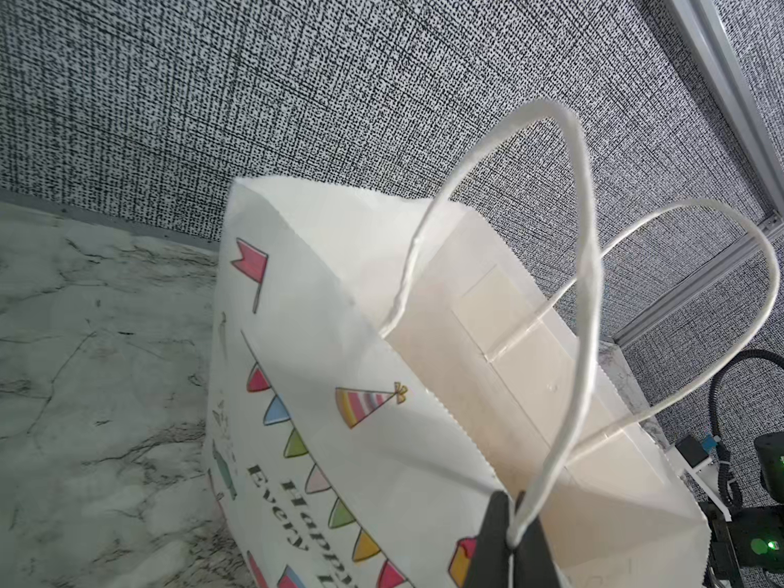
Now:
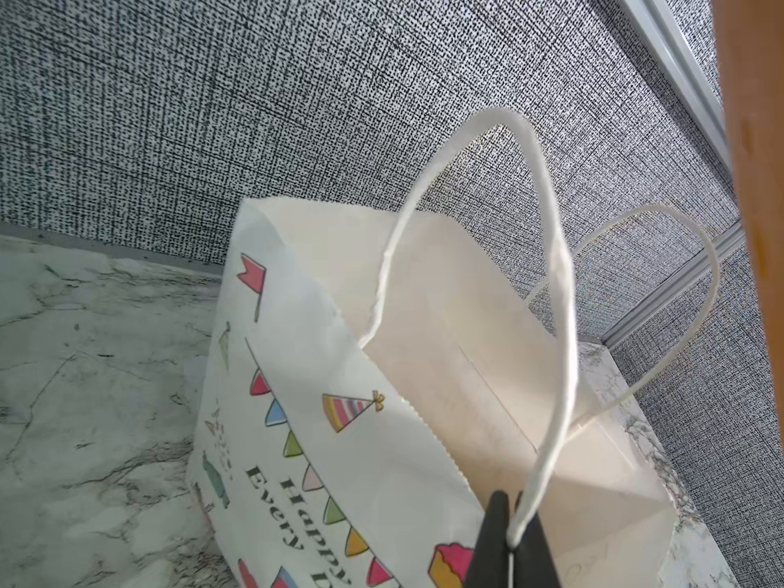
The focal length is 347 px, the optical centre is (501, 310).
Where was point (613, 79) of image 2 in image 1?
[645, 70]
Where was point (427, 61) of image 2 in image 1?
[454, 44]
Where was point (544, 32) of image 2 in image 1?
[577, 17]
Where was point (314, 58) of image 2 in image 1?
[341, 37]
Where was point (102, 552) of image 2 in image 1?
[120, 530]
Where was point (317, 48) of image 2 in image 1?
[344, 27]
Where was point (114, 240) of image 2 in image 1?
[136, 217]
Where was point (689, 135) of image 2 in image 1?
[718, 131]
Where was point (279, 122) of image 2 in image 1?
[303, 103]
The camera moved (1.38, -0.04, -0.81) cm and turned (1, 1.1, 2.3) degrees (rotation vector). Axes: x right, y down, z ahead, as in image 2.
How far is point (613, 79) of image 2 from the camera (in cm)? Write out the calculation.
Match in image 1: (645, 70)
Lens distortion: small, but non-square pixels can throw off triangulation
Depth: about 44.4 cm
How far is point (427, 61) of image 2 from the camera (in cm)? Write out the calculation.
Match in image 1: (454, 44)
Lens distortion: small, but non-square pixels can throw off triangulation
Depth: about 35.9 cm
